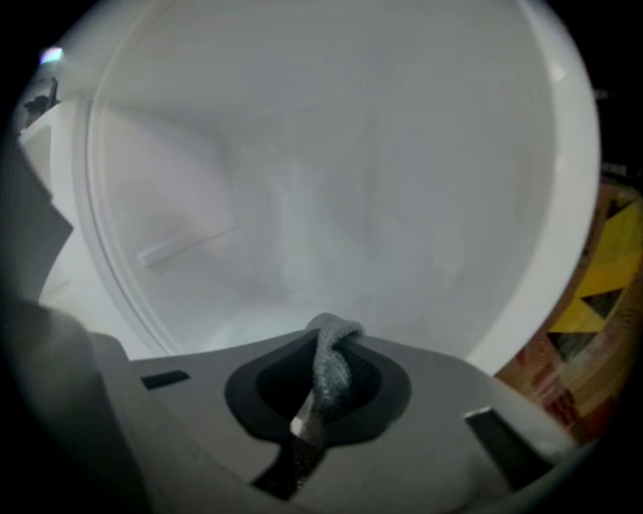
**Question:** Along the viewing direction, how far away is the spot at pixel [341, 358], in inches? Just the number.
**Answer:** 3.2

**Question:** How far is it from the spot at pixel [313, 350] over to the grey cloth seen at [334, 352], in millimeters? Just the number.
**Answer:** 12

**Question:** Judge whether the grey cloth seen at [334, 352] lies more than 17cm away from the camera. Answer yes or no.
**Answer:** No

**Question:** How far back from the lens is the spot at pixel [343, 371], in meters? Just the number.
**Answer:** 0.079

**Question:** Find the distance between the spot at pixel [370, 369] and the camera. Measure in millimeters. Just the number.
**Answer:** 61

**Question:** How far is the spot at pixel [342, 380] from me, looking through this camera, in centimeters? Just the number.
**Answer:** 7.8

